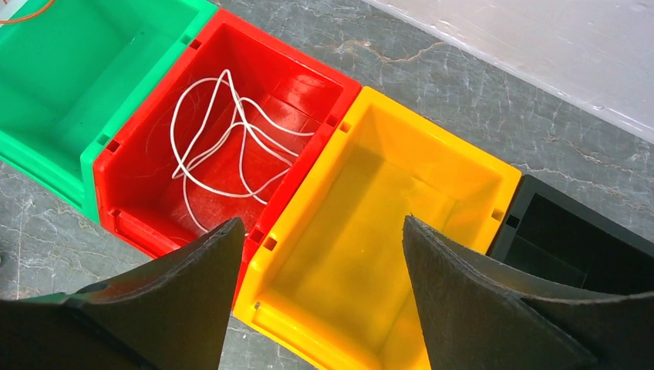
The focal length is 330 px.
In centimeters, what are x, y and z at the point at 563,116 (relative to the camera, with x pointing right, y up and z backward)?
(22.4, 6.5, -31.1)

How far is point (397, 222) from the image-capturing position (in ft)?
0.928

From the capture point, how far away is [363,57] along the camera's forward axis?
32.4 centimetres

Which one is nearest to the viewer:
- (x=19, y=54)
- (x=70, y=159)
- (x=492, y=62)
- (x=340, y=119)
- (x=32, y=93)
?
(x=340, y=119)

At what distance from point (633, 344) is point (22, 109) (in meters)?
0.371

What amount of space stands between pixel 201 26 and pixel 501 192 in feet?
0.769

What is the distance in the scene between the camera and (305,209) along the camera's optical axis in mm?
210

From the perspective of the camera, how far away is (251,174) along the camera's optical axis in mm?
290

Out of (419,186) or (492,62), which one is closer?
(419,186)

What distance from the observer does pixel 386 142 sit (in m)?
0.268

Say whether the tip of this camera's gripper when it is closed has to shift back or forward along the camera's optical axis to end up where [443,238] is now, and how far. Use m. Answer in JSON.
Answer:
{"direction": "back", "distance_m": 0.035}

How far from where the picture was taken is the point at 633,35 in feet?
0.797

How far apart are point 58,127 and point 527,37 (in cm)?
42.5

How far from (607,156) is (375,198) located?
219 millimetres

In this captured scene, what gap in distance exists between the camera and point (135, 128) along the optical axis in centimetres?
21.7

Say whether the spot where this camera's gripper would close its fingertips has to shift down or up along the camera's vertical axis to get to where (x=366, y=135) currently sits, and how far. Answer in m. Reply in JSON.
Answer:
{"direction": "up", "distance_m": 0.058}

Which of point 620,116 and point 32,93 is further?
point 620,116

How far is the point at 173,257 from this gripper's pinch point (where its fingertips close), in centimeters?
6.8

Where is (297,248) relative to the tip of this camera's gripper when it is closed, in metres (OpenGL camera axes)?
(-0.022, -0.035, -0.125)

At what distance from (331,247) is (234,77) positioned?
163 mm

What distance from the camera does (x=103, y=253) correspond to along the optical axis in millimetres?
277

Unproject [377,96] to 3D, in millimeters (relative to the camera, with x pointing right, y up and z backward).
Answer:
(36, 61, -228)

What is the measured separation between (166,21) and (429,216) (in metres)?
0.283

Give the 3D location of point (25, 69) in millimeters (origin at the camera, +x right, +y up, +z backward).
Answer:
(-231, 89, -255)

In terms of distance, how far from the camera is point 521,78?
322 mm

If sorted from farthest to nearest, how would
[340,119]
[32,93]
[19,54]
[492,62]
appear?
[492,62] > [32,93] > [19,54] > [340,119]

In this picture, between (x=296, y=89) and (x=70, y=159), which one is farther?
(x=70, y=159)
